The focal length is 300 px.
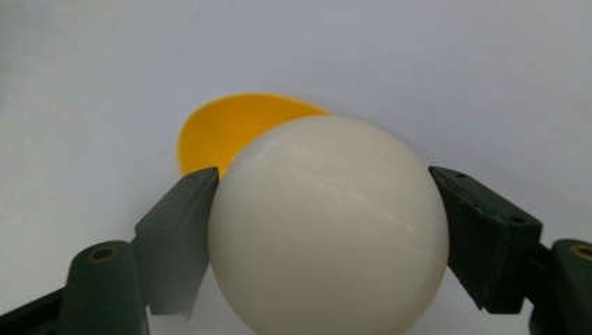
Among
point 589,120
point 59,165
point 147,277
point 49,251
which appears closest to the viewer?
point 147,277

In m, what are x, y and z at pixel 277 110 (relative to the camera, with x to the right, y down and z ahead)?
(-0.010, -0.032, 0.171)

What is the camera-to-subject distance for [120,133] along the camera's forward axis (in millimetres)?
237

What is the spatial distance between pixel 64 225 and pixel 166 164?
0.270ft

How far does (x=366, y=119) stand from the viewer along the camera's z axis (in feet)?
0.684

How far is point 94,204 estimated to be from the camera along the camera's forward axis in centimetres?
21.5

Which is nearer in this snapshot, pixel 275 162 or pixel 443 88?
pixel 275 162

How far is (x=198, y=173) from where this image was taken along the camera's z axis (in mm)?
91

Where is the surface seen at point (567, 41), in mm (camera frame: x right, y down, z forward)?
(189, -88, 209)

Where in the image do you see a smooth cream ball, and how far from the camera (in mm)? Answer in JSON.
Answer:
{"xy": [328, 225], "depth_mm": 67}

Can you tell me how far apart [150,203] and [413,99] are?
0.196 m

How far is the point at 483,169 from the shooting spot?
0.183 meters

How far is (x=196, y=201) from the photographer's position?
0.077 meters

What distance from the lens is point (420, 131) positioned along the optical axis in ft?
0.653

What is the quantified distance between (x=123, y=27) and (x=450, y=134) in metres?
0.299

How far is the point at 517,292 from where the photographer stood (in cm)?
6.9
